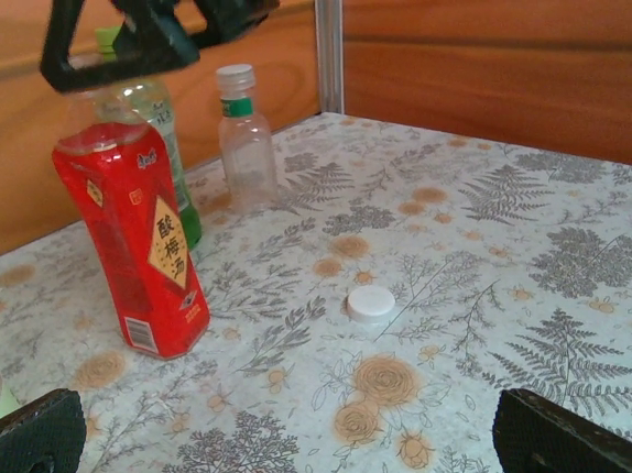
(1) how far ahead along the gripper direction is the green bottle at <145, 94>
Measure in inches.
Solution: 13.0 in
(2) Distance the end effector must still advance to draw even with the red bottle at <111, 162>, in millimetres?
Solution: 175 mm
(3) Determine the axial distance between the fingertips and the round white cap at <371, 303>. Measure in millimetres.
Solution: 236 mm
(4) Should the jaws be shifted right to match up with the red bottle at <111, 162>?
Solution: no
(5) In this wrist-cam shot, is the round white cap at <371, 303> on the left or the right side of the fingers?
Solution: right
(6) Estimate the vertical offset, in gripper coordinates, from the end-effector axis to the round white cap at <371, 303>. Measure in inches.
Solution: down by 4.6 in
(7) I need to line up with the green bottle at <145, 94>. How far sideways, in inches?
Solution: left by 4.9 in
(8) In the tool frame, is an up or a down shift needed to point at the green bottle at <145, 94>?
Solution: up
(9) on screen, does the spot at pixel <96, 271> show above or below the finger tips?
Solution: above
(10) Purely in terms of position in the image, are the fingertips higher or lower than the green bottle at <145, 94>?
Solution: lower
